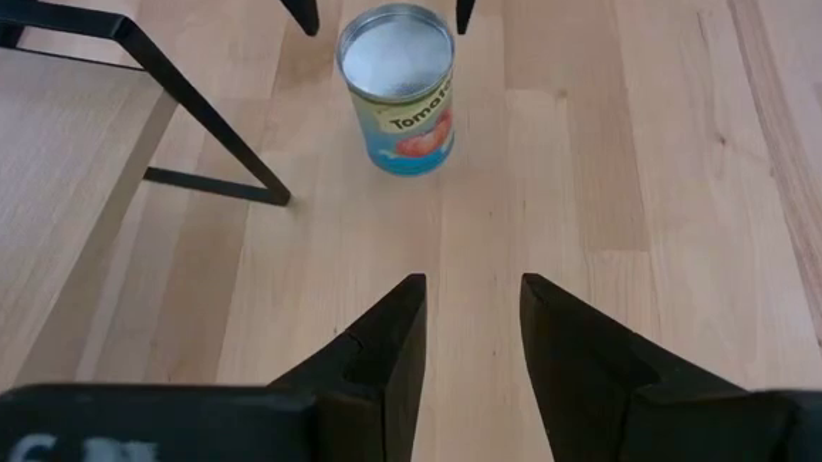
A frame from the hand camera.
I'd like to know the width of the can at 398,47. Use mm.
I'd put it at 58 millimeters.
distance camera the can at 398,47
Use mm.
Approximately 257 millimeters.
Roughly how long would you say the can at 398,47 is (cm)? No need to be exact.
I'd guess 11 centimeters.
